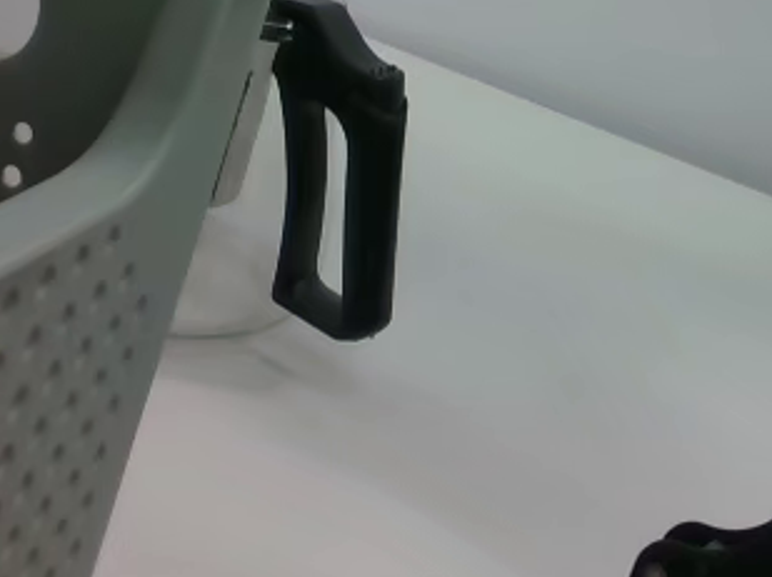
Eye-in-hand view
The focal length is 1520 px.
Relative to the camera, the black handle sits at a depth of four hundred seventy-five millimetres.
The longest side of the black handle is approximately one hundred nine millimetres.
